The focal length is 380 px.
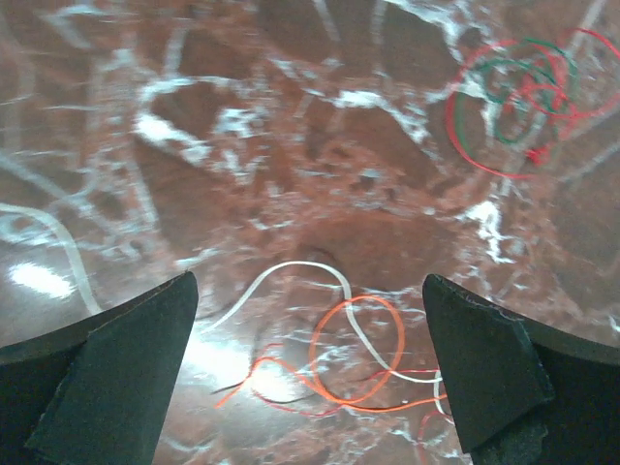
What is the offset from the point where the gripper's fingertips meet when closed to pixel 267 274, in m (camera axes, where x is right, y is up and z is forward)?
(-0.030, -0.016, 0.167)

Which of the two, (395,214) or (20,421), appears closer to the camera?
(20,421)

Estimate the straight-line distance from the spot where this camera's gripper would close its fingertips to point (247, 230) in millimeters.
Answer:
160

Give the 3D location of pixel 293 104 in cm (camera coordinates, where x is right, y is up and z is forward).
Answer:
(-1.4, 9.9, 28.8)

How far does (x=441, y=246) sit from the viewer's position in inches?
14.33

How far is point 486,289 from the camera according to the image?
39.5 cm

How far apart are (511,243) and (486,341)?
336 mm

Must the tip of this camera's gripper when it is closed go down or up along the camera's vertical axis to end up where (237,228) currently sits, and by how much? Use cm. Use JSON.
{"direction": "up", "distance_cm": 2.2}

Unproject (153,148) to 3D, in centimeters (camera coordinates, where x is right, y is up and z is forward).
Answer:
(-11.2, 6.0, 26.7)

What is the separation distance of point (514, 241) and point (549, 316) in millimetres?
118

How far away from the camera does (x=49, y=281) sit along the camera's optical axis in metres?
0.27

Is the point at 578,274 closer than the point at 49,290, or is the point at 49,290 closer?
the point at 49,290

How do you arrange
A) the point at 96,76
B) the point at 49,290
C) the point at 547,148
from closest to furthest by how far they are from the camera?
the point at 96,76 < the point at 49,290 < the point at 547,148

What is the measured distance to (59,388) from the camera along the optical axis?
0.227 feet

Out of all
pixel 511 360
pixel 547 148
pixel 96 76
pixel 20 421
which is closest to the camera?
pixel 20 421

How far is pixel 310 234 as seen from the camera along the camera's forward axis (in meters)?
0.32

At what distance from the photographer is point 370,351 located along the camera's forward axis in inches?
14.54

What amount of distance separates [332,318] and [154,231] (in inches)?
6.72

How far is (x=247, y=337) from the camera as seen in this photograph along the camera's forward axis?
32.5cm

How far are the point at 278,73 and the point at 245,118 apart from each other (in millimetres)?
42

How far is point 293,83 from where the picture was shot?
285mm

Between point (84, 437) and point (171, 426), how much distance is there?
0.29 meters

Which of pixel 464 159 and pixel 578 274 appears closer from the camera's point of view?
pixel 464 159

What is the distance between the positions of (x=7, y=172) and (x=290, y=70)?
20.3 centimetres

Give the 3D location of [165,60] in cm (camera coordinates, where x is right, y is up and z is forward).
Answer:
(-9.9, 11.8, 25.6)

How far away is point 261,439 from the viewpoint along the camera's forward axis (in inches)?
14.01

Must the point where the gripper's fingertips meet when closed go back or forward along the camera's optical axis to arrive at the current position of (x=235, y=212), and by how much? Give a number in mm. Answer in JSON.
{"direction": "forward", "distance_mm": 146}
